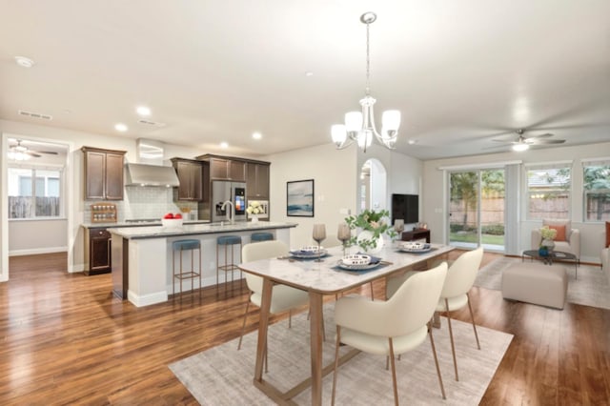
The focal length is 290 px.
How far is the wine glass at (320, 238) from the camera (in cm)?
227.5
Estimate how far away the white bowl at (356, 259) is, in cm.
202.6
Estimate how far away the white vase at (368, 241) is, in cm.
246.1
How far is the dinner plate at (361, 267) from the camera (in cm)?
193.9
